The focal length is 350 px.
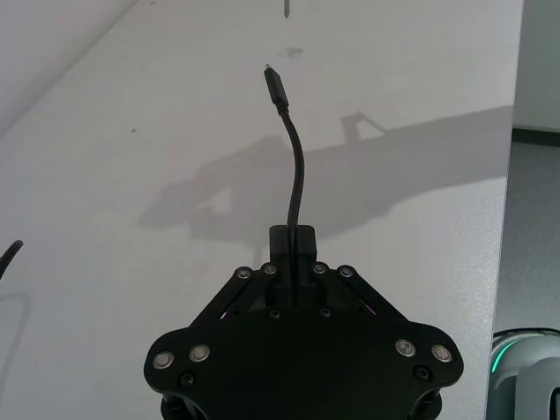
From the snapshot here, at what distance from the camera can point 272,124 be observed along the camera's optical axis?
363 mm

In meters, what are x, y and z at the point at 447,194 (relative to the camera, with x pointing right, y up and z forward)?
(0.128, 0.012, 0.264)

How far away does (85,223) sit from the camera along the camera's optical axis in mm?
332

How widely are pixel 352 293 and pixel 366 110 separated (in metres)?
0.239

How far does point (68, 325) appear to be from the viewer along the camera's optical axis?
280 millimetres

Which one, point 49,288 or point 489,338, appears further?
point 49,288

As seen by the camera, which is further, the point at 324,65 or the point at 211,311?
the point at 324,65

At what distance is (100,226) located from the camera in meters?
0.326

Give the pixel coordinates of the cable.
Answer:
[297,187]

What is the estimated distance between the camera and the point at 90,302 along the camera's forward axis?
0.940ft

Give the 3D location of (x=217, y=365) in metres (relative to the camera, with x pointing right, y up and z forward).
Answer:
(-0.019, -0.047, 0.105)

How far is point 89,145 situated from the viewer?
0.396m

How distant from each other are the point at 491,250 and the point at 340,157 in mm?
139

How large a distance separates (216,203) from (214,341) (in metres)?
0.214

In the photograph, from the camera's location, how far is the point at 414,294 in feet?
0.746

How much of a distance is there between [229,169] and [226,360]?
0.251 m

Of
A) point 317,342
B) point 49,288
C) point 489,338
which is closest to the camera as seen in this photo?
point 317,342

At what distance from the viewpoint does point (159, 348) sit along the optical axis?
0.110m
